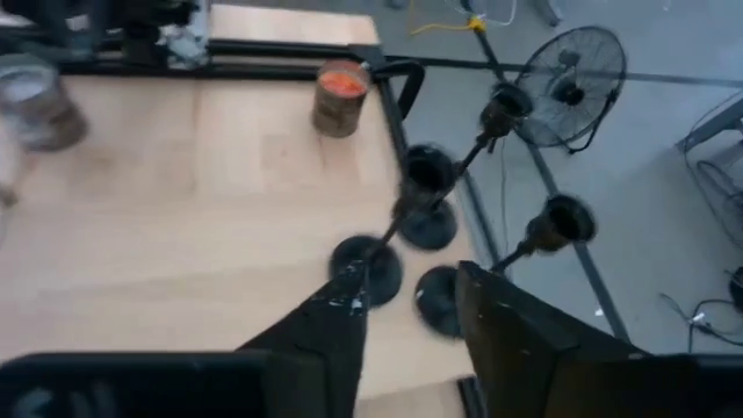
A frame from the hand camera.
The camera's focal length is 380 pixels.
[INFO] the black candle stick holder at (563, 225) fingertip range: 0.143 meters
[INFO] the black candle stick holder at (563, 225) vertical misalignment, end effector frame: down: 0.027 meters
